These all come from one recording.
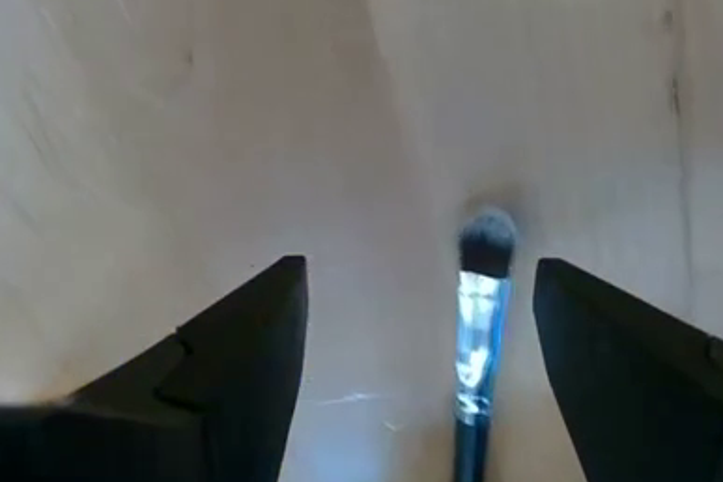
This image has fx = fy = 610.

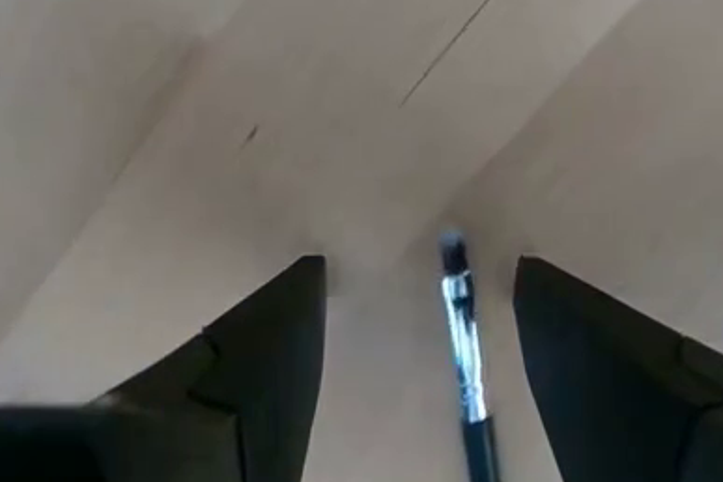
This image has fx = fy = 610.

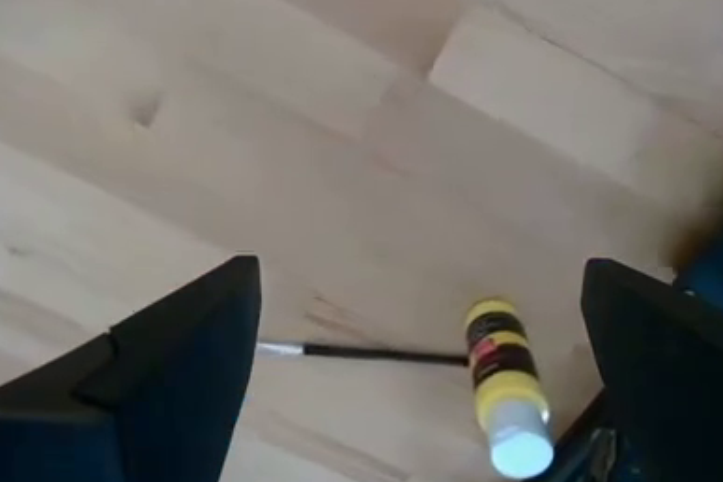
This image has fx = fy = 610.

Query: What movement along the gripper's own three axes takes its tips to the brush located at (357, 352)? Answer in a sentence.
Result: You'd move 0.019 m left, 0.169 m down and 0.211 m forward.
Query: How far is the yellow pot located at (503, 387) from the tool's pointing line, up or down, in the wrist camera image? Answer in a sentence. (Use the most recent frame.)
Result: Move 0.136 m down.
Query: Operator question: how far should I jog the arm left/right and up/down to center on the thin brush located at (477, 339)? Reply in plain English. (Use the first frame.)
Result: 0.012 m right and 0.020 m down to line up with the thin brush located at (477, 339).
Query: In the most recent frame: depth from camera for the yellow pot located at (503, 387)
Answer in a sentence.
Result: I'd estimate 0.286 m.
